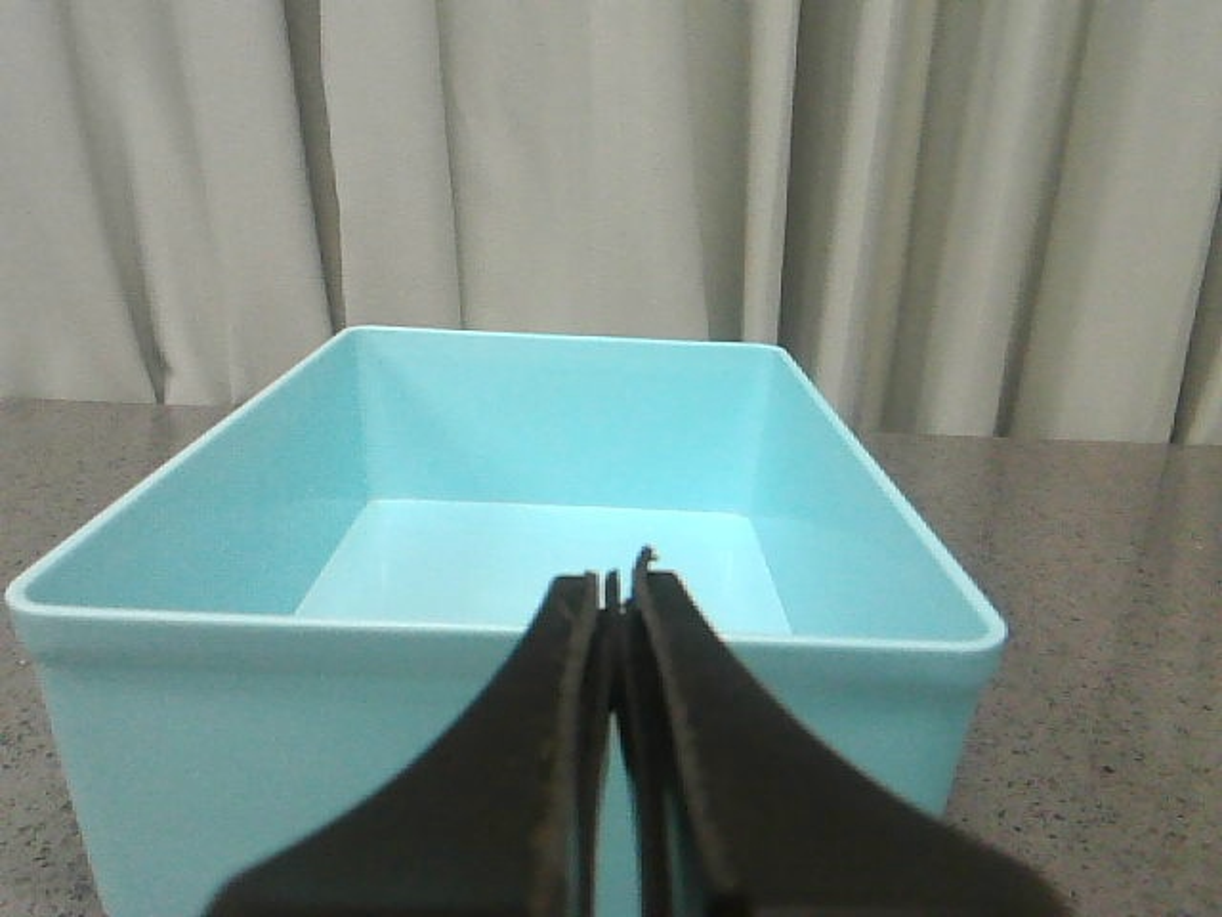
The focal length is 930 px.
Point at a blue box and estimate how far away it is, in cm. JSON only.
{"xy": [273, 621], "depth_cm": 21.3}
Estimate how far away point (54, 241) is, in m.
0.659
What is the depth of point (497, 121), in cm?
66.7
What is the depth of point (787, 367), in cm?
47.4
